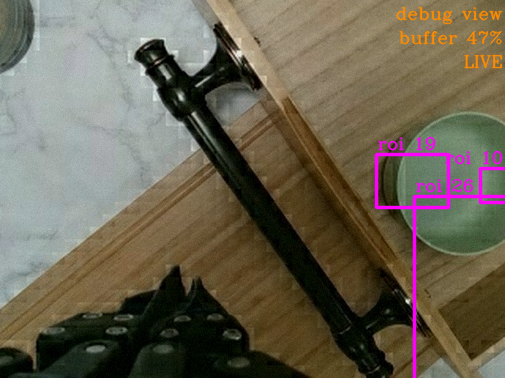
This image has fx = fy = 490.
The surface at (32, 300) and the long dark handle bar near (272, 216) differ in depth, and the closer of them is the long dark handle bar near (272, 216).
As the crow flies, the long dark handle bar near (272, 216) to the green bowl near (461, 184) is 0.18 m.
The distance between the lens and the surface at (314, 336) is 0.44 m.
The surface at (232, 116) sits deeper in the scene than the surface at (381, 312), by 0.06 m.
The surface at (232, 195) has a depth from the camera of 0.43 m.
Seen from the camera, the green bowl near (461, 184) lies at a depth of 0.41 m.
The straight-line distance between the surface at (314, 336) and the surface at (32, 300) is 0.25 m.
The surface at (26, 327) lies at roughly 0.44 m from the camera.
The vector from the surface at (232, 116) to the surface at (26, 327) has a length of 0.26 m.
